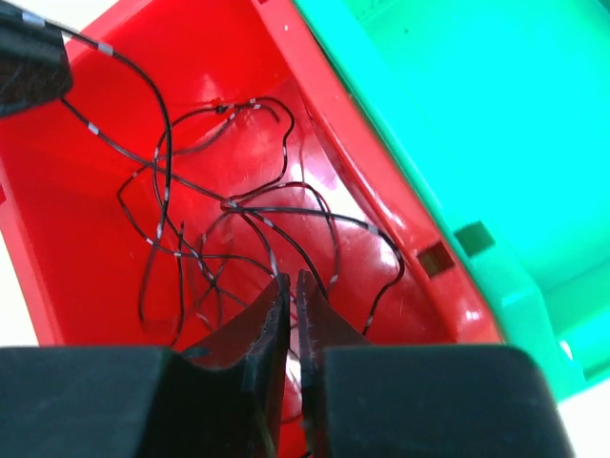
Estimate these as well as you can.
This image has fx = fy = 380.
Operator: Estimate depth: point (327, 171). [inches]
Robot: 6.9in.
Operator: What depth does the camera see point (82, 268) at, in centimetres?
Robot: 14.1cm.
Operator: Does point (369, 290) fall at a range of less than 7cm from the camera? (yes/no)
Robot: No.
